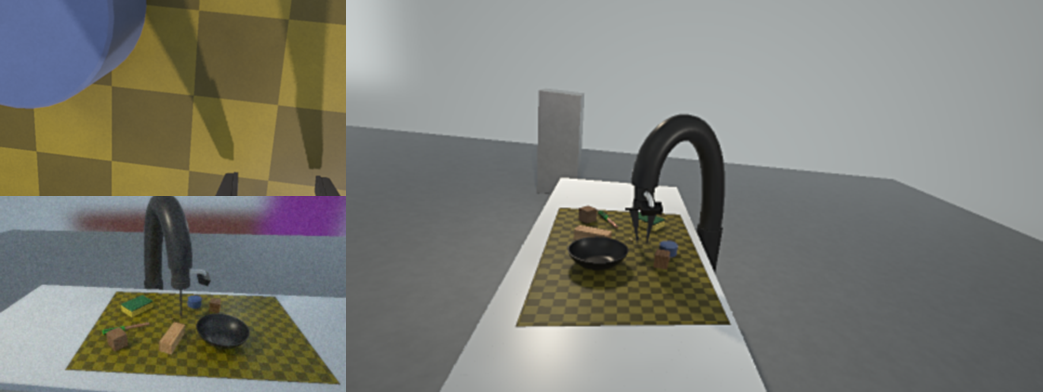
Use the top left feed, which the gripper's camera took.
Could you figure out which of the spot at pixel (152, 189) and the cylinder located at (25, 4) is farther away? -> The spot at pixel (152, 189)
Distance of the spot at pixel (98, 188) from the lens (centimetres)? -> 16 centimetres
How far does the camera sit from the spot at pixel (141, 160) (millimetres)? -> 151 millimetres
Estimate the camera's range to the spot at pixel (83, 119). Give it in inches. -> 6 inches
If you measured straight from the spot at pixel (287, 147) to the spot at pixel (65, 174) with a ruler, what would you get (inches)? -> 3 inches
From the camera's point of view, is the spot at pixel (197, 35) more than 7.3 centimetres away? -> Yes
